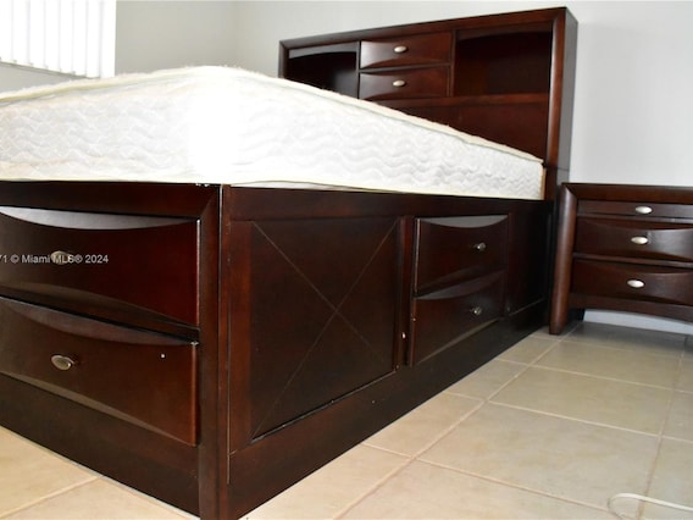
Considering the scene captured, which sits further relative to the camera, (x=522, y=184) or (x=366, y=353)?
(x=522, y=184)

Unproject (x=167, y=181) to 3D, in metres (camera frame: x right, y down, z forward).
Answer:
(-0.29, -0.13, 0.99)

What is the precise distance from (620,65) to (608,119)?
24cm

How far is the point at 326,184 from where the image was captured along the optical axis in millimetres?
1174

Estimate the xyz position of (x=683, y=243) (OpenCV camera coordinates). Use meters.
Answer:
(1.25, -0.06, 2.28)

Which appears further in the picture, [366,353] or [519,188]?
[519,188]

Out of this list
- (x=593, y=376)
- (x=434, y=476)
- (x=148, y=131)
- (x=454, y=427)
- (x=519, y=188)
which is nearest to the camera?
(x=148, y=131)

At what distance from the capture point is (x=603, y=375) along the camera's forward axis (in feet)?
6.44

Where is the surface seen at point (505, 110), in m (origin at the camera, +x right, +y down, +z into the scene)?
(0.71, -0.67, 2.75)

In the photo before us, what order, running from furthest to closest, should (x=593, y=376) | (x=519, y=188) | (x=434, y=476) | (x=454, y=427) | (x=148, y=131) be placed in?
(x=519, y=188)
(x=593, y=376)
(x=454, y=427)
(x=434, y=476)
(x=148, y=131)

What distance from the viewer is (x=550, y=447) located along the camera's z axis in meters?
1.36

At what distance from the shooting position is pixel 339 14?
354cm

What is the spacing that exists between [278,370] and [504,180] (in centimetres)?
137

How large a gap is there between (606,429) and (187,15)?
3.21m

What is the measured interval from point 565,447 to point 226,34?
11.1 feet

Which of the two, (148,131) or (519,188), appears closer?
(148,131)

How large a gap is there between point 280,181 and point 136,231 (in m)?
0.26

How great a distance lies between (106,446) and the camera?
1141 millimetres

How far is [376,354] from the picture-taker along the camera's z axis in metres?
1.38

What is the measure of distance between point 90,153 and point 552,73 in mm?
2125

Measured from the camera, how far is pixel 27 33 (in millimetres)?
2667

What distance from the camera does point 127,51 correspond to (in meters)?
3.21

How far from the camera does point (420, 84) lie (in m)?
2.96
